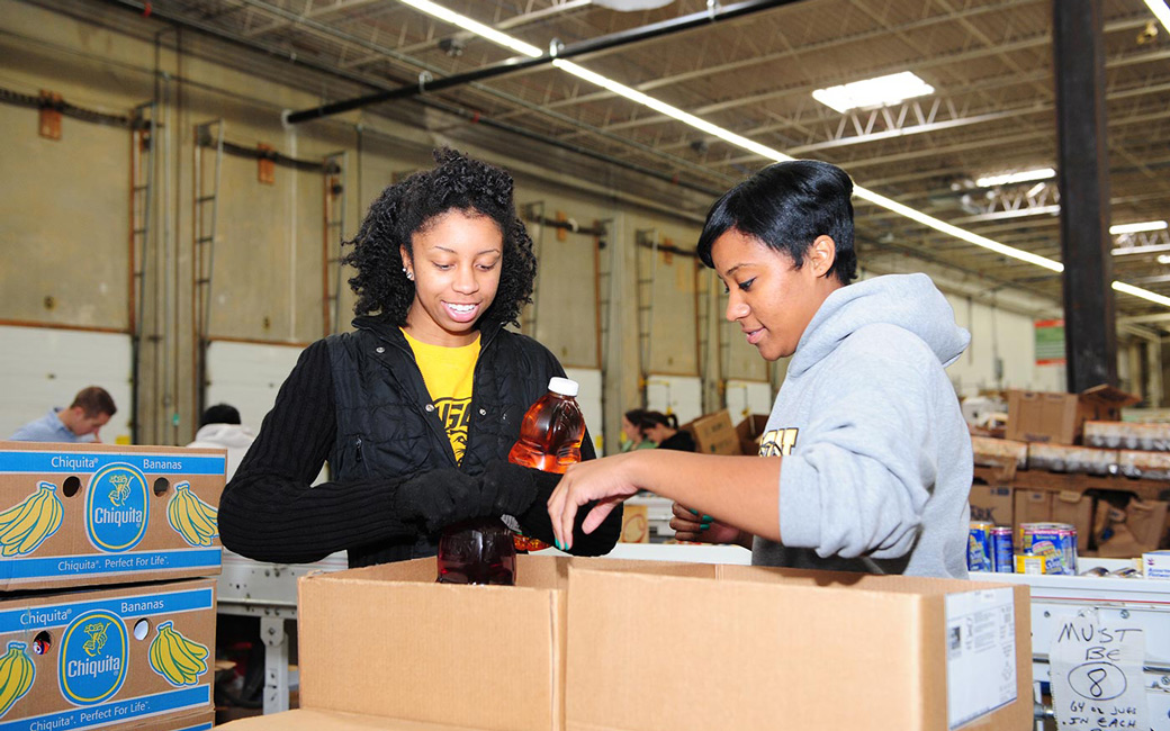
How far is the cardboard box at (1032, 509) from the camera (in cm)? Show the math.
Edges: (1013, 507), (1052, 507)
Real size: about 18.9 cm
Apparent size = 1052 - 1013 = 39 px
Focal length: about 1020 px
Depth = focal length * real size / apparent size = 1020 * 18.9 / 39 = 494.3 cm
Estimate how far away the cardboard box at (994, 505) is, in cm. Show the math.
Edges: (969, 505), (1013, 505)
Real size: about 21.5 cm
Apparent size = 1013 - 969 = 44 px
Depth = focal length * real size / apparent size = 1020 * 21.5 / 44 = 498.4 cm
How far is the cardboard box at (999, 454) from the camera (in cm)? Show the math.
Edges: (972, 450), (1027, 456)
Real size: about 27.0 cm
Apparent size = sqrt((1027 - 972)^2 + (456 - 450)^2) = 55 px
Depth = focal length * real size / apparent size = 1020 * 27.0 / 55 = 500.7 cm
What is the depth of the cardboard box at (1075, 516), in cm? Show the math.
Edges: (1080, 493), (1080, 552)
Real size: about 28.3 cm
Apparent size = 552 - 493 = 59 px
Depth = focal length * real size / apparent size = 1020 * 28.3 / 59 = 489.3 cm
